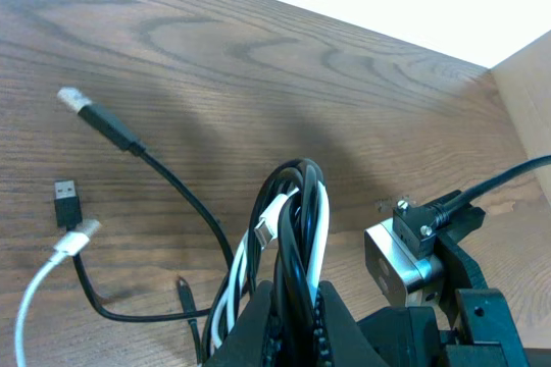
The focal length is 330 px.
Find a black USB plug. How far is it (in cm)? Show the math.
Pixel: (66, 199)
Edge pixels: (63, 180), (71, 230)
Apparent span = √((71 − 63)² + (230 − 180)²) = 51 px
Actual span ≈ 3.8 cm
Depth = focal length × actual span / apparent span = 330 × 3.8 / 51 = 24.6 cm
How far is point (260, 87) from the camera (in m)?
0.386
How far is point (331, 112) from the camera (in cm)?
43.8
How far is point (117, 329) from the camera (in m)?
0.232
